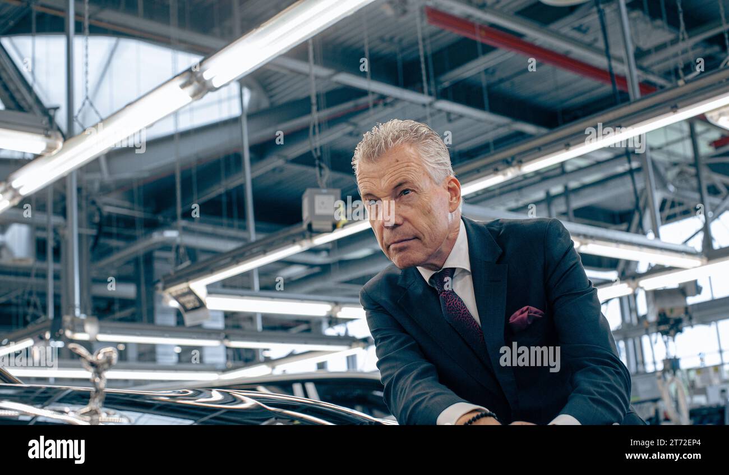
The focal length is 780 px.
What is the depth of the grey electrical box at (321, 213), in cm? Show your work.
Endpoints: (320, 188), (320, 232)
True size: about 31.4 cm
Size in the image = 232 - 188 = 44 px
Distance from the camera = focal length * true size / size in the image = 780 * 31.4 / 44 = 556.6 cm
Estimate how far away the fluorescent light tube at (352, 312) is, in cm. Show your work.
Endpoints: (336, 312), (365, 314)
True size: about 26.1 cm
Size in the image = sqrt((365 - 336)^2 + (314 - 312)^2) = 29 px
Distance from the camera = focal length * true size / size in the image = 780 * 26.1 / 29 = 702.0 cm
